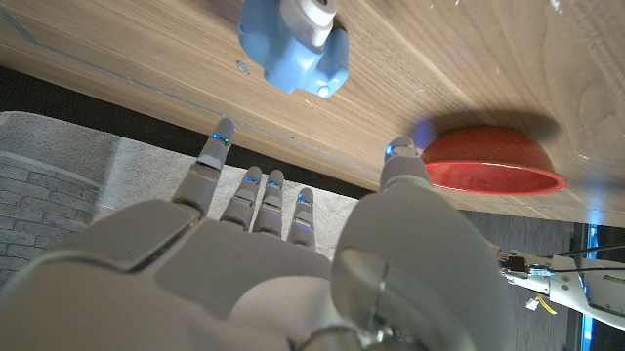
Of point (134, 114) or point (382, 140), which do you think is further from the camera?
point (134, 114)

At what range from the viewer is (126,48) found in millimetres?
279

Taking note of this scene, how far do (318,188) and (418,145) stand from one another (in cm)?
47.6

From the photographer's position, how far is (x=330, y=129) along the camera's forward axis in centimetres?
38.5

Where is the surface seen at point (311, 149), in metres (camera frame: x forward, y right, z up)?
(0.538, 0.007, 0.072)

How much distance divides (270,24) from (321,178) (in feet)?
2.263

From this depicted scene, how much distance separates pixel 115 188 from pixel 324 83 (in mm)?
609

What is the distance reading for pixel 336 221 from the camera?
826 mm

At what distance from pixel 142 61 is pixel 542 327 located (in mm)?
2412

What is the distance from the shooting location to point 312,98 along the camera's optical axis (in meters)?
0.294

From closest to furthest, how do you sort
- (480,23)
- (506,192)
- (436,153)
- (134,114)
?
1. (480,23)
2. (436,153)
3. (506,192)
4. (134,114)

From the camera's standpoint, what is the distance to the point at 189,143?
624 millimetres

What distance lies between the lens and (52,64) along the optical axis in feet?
1.286

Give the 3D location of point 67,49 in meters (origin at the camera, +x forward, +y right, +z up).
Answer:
(0.318, -0.353, 0.179)

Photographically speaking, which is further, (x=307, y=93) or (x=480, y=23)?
(x=307, y=93)

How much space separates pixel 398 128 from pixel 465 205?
64.8cm

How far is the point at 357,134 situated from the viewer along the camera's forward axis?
0.374 m

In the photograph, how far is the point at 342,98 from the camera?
0.276 metres

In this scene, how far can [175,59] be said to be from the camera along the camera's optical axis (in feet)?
0.916

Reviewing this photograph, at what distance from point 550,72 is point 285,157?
0.587m

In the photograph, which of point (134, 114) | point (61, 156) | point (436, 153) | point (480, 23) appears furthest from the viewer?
point (134, 114)

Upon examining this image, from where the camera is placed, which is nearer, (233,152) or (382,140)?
(382,140)

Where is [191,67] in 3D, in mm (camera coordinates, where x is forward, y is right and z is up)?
(289, -155, 140)
